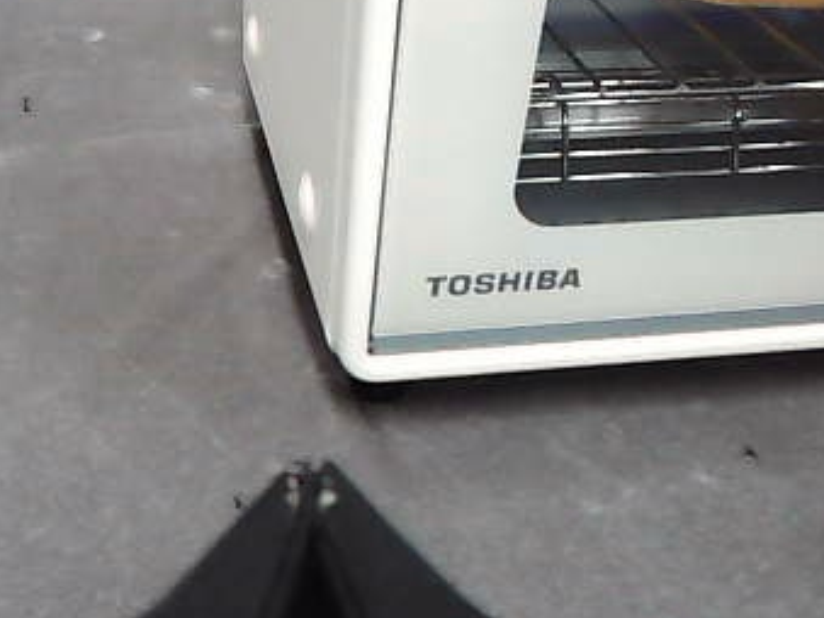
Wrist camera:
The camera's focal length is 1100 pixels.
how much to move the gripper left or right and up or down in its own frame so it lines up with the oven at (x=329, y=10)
4 mm right, 37 mm up.
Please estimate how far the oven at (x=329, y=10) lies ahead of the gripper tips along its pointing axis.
170 mm forward.
